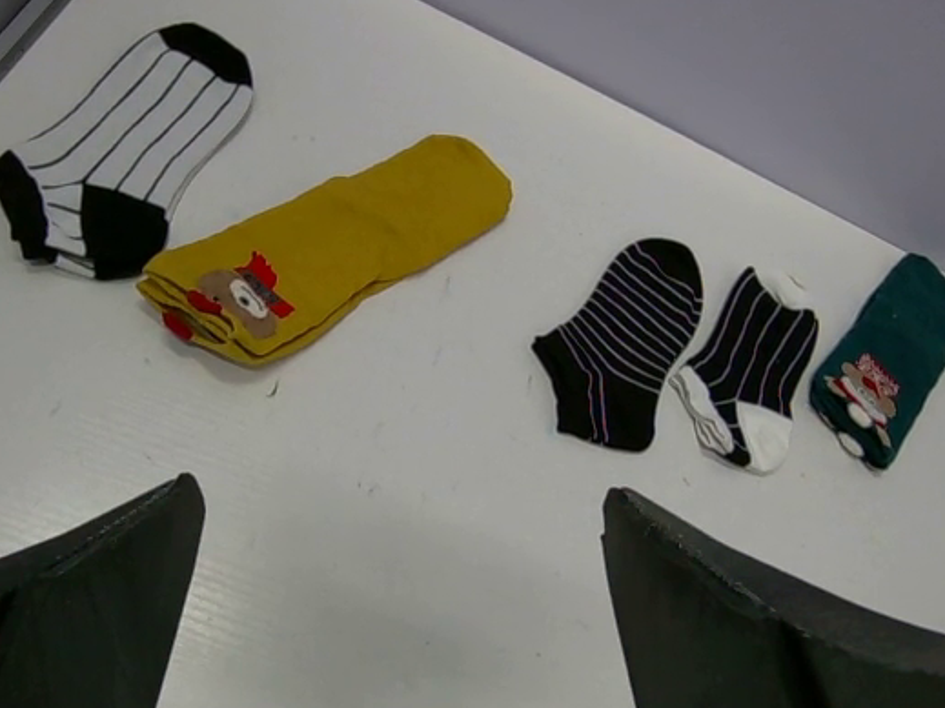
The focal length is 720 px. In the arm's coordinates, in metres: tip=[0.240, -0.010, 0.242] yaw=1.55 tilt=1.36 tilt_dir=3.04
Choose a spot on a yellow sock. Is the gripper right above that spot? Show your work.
Yellow sock: at (255, 292)
Where the gripper would land: (249, 654)
Error right in the picture ≈ -0.023 m
Error up in the picture ≈ 0.200 m
Picture right, in the arm's axes = (cos(yaw), sin(yaw)) = (cos(1.55), sin(1.55)) = (0.021, 1.000)
Picture up, in the arm's axes = (-sin(yaw), cos(yaw)) = (-1.000, 0.021)
Move = error right × picture right + error up × picture up = -0.023 × (0.021, 1.000) + 0.200 × (-1.000, 0.021) = (-0.200, -0.019) m
New position = tip + move = (0.240, -0.010) + (-0.200, -0.019) = (0.040, -0.029) m
Distance to move = √((-0.200)² + (-0.019)²) = 0.201 m
Lined up (within 0.02 m)? 0.201 ≥ 0.02, so no
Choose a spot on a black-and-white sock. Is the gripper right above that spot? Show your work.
Black-and-white sock: at (90, 192)
Where the gripper would land: (249, 654)
Error right in the picture ≈ -0.123 m
Error up in the picture ≈ 0.243 m
Picture right, in the arm's axes = (cos(yaw), sin(yaw)) = (cos(1.55), sin(1.55)) = (0.021, 1.000)
Picture up, in the arm's axes = (-sin(yaw), cos(yaw)) = (-1.000, 0.021)
Move = error right × picture right + error up × picture up = -0.123 × (0.021, 1.000) + 0.243 × (-1.000, 0.021) = (-0.246, -0.118) m
New position = tip + move = (0.240, -0.010) + (-0.246, -0.118) = (-0.006, -0.128) m
Distance to move = √((-0.246)² + (-0.118)²) = 0.273 m
Lined up (within 0.02 m)? 0.273 ≥ 0.02, so no
